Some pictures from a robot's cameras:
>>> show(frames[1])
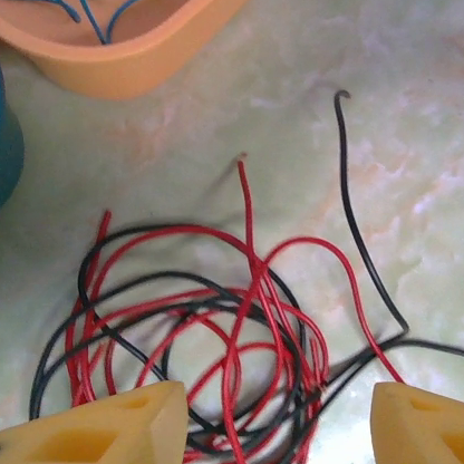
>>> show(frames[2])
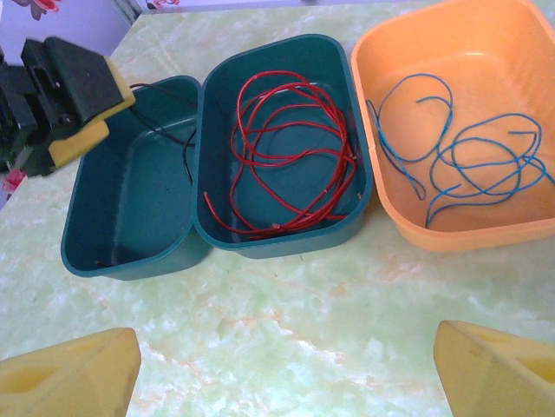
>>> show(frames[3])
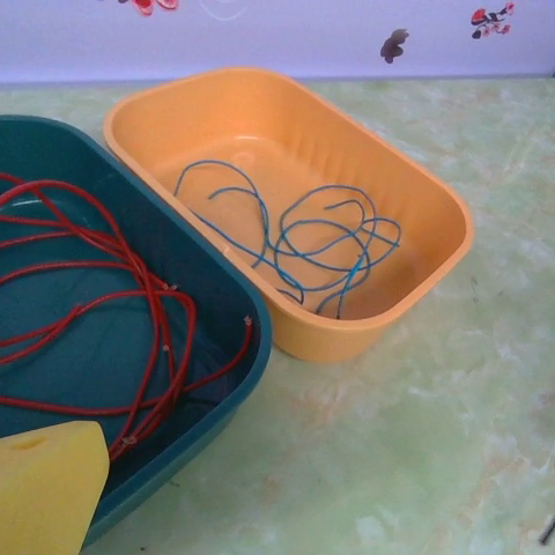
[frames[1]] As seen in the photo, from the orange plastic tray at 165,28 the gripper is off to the right.
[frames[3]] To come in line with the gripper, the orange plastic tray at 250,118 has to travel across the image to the right.
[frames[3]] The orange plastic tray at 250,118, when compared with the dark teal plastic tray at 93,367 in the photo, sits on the right.
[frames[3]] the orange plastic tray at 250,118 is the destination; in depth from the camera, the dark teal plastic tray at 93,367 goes farther
